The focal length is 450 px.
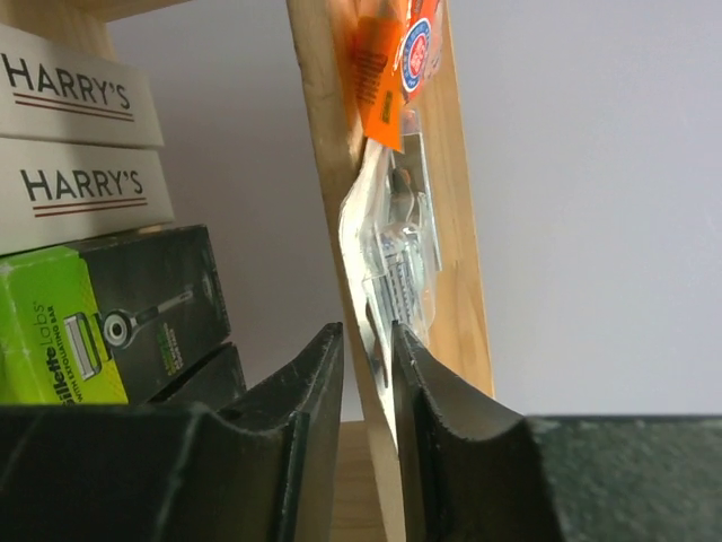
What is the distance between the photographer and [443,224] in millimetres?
339

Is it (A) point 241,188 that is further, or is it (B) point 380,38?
(A) point 241,188

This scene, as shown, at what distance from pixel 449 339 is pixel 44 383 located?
0.265 metres

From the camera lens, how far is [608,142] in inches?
15.05

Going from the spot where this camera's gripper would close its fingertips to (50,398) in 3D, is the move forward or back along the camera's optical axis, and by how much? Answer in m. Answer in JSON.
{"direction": "forward", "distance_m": 0.056}

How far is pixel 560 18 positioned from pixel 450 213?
0.670ft

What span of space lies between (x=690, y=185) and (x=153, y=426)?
46.1cm

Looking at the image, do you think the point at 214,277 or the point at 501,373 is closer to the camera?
the point at 214,277

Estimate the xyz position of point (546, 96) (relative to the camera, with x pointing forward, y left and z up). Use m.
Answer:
(0.385, -0.154, 0.158)

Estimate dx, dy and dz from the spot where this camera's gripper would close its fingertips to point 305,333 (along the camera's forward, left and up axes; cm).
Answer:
(29.6, 6.4, -3.8)

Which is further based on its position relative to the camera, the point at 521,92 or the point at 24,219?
the point at 521,92

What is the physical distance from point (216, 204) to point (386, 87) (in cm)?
32.1

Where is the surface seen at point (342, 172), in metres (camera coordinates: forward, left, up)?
(0.158, 0.010, 0.038)

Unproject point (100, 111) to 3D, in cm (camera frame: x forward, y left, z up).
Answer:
(28.5, 17.5, 10.8)

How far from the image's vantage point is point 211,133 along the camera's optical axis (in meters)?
0.423

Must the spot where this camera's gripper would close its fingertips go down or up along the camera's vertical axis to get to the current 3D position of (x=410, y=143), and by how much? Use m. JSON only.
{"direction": "up", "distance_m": 0.086}

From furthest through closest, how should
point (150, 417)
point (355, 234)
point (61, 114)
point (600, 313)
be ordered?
1. point (600, 313)
2. point (61, 114)
3. point (355, 234)
4. point (150, 417)

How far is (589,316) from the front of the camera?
1.340ft

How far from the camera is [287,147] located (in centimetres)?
41.5

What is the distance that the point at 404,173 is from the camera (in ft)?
0.729

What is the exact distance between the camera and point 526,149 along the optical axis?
394 millimetres

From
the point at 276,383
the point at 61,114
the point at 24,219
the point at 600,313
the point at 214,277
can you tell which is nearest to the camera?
the point at 276,383

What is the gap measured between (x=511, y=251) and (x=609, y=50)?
0.187 metres

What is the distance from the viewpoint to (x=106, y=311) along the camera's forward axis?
0.246 metres

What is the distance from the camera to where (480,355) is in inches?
14.06

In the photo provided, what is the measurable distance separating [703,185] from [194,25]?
477 mm

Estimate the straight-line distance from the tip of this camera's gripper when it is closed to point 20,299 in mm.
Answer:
162
